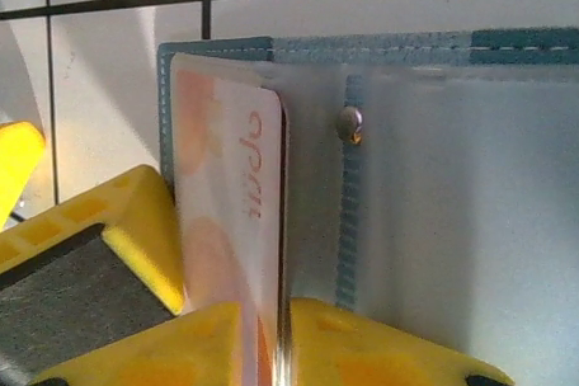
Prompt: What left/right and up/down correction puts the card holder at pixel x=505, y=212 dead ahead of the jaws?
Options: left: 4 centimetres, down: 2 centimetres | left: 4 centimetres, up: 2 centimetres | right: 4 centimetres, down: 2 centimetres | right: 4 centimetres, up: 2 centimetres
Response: right: 4 centimetres, up: 2 centimetres

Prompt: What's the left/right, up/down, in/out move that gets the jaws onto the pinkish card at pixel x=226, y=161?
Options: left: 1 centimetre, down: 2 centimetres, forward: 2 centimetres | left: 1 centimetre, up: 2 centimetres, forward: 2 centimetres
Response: left: 1 centimetre, up: 2 centimetres, forward: 2 centimetres

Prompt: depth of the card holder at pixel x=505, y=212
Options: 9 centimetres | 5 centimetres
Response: 9 centimetres

